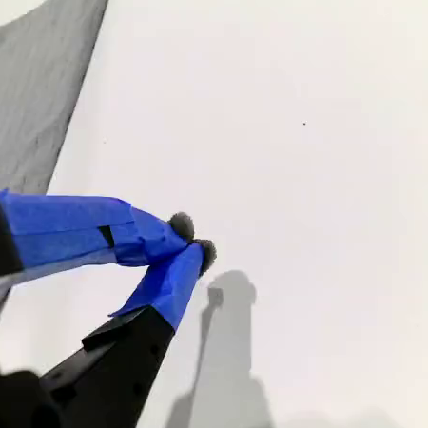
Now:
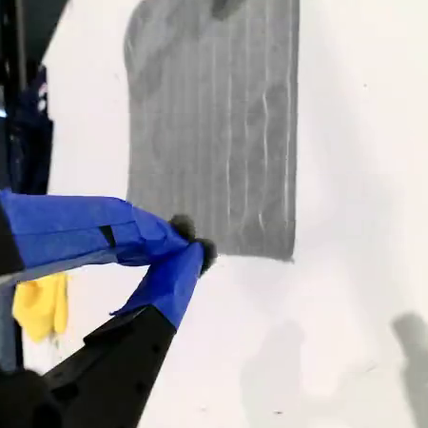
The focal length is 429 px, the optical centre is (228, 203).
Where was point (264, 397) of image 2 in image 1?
out of view
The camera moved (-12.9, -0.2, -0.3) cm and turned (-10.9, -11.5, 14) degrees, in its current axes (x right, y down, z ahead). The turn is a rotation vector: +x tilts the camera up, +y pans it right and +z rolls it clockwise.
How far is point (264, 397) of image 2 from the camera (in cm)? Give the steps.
Match in image 1: out of view, so can't triangulate
Depth ≈ 31.1 cm
